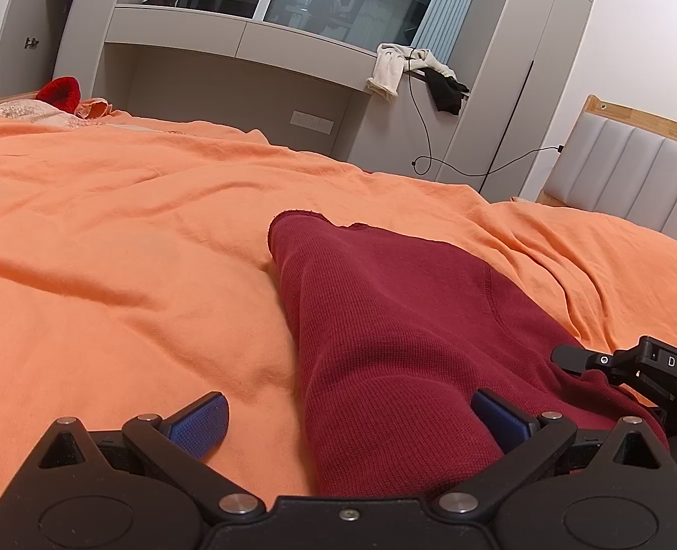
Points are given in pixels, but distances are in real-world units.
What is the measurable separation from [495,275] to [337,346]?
0.201 meters

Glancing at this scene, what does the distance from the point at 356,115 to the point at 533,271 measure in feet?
5.322

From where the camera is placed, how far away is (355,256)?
232 mm

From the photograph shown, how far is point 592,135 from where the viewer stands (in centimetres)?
129.3

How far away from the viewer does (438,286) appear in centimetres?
27.1

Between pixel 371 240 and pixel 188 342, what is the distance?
0.163 m

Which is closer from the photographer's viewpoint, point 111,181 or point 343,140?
point 111,181

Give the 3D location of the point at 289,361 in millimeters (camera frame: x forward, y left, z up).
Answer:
(198, 27, -46)

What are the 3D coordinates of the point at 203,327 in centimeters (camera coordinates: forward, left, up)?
(19.4, 7.3, -2.7)

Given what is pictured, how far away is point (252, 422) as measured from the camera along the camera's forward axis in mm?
156

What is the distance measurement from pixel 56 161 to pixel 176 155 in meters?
0.159

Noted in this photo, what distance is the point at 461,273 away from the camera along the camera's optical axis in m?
0.292

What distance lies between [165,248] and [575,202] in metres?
1.566

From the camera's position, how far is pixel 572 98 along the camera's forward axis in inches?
68.30

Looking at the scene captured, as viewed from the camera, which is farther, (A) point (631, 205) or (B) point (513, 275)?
(A) point (631, 205)

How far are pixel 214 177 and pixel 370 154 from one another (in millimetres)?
1509

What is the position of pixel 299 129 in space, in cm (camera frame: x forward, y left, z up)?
(217.6, 24.5, 88.6)

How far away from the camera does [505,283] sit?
0.990ft

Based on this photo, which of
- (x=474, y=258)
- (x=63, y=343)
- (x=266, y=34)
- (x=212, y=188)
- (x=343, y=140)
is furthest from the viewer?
(x=343, y=140)

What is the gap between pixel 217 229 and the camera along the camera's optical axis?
0.309 m

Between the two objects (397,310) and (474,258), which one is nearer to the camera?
(397,310)

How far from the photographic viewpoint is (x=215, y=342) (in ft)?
0.617

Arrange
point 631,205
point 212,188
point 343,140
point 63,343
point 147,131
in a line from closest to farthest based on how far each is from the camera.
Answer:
1. point 63,343
2. point 212,188
3. point 147,131
4. point 631,205
5. point 343,140
